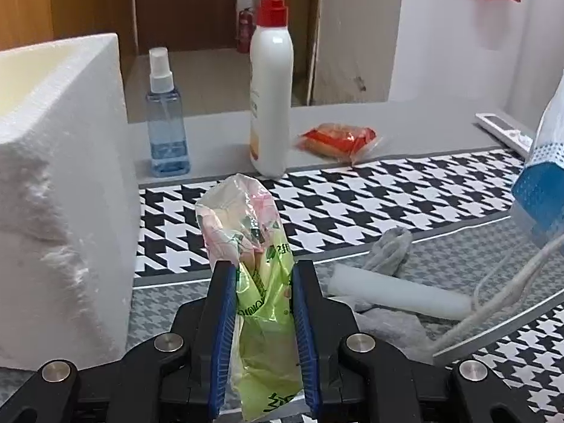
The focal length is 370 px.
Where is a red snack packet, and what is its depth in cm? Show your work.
Pixel: (338, 139)
Edges: (299, 138), (368, 146)
Apparent span = √((368 − 299)² + (146 − 138)²) = 69 px
Actual span ≈ 7.9 cm
Distance from the camera = focal length × actual span / apparent span = 370 × 7.9 / 69 = 42.4 cm
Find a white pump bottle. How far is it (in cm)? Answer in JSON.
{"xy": [271, 92], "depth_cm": 32.8}
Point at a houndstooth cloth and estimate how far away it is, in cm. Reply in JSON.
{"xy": [381, 202], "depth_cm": 34.7}
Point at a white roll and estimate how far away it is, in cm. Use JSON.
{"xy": [399, 297], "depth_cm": 22.7}
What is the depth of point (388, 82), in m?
1.41
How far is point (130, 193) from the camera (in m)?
0.28
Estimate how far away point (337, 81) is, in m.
1.89
